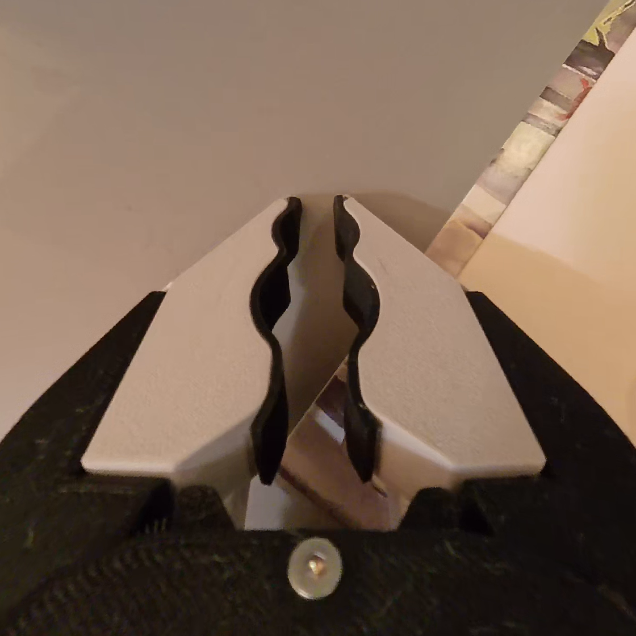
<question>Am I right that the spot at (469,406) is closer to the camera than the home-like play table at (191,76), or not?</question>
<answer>yes</answer>
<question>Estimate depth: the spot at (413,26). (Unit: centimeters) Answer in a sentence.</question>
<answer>From the lens, the spot at (413,26) is about 15.3 cm away.</answer>
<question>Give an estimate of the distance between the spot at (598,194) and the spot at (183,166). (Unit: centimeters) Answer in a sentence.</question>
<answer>distance from the spot at (598,194) to the spot at (183,166) is roughly 14.1 cm</answer>
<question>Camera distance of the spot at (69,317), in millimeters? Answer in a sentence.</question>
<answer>The spot at (69,317) sits 148 mm from the camera.</answer>
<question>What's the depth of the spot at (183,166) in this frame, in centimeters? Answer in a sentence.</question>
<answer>Measured from the camera, the spot at (183,166) is 15.1 cm away.</answer>
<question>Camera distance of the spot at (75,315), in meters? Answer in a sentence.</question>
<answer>The estimated depth of the spot at (75,315) from the camera is 0.149 m.</answer>
